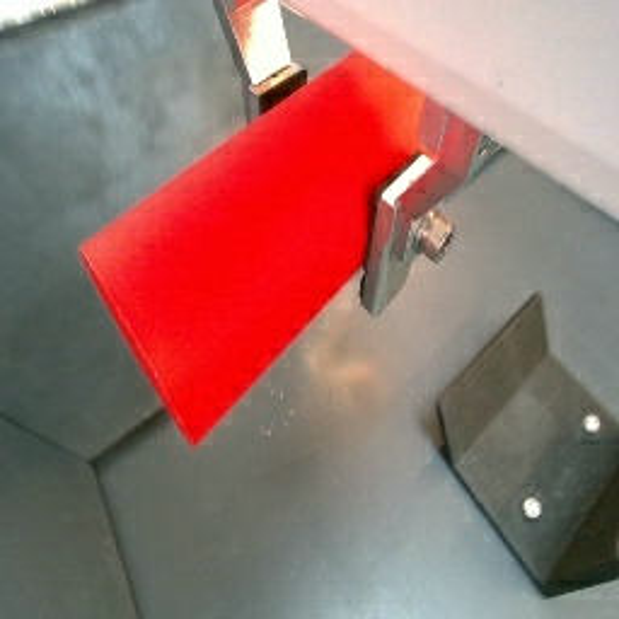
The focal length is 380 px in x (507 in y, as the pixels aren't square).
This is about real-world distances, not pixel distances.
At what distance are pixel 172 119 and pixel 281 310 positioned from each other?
0.21 m

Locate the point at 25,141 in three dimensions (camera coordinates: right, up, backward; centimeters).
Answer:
(-16.9, 7.8, -22.9)

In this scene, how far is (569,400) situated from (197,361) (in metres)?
0.30

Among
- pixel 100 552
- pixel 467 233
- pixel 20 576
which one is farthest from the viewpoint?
pixel 467 233

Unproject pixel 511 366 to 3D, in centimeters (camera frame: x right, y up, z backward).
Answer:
(15.8, -3.1, -28.3)

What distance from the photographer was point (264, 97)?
145mm

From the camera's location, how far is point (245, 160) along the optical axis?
11.2cm

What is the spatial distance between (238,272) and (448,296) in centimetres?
27.8

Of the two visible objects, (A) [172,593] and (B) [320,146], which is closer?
(B) [320,146]

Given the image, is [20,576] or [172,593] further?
[172,593]

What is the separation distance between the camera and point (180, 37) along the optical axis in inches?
10.53

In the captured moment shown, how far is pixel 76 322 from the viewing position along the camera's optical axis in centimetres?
24.6

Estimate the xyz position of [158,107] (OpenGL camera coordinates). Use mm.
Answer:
(-100, 107, -263)

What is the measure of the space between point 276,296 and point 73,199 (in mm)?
201

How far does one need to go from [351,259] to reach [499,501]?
20.4 cm

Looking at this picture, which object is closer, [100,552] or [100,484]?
[100,552]

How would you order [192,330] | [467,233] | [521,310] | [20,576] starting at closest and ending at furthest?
[192,330]
[20,576]
[521,310]
[467,233]

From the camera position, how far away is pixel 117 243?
0.323 ft

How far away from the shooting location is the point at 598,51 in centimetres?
5.1

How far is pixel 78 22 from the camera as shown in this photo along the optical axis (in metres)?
0.24

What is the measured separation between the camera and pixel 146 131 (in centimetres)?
26.0

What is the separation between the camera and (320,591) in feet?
0.76

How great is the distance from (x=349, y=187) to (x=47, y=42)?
227 millimetres
